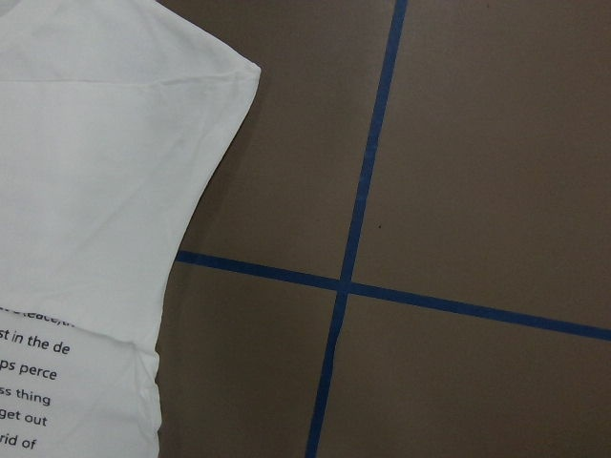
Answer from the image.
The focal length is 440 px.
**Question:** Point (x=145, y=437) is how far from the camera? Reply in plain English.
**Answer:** That's 37.3 cm.

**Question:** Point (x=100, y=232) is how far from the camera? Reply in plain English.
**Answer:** That's 37.6 cm.

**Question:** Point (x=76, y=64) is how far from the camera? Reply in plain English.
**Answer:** That's 37.6 cm.

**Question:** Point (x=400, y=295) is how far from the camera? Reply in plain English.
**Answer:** That's 38.7 cm.

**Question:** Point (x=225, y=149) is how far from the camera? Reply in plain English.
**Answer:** That's 38.0 cm.

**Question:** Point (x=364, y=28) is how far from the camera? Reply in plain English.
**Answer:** That's 38.5 cm.

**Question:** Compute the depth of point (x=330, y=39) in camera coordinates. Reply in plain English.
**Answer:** It's about 38.4 cm away.

